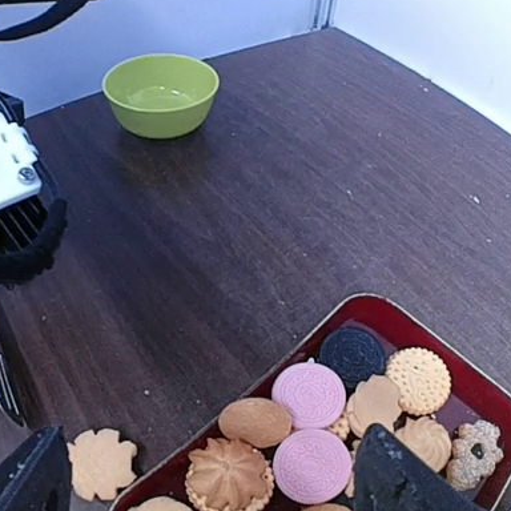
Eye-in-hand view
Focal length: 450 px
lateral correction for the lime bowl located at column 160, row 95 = left
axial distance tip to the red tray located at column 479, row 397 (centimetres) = 12
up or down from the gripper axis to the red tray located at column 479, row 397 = down
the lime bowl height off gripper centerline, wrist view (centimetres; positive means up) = +1
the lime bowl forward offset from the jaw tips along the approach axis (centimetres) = 42
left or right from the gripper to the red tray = right
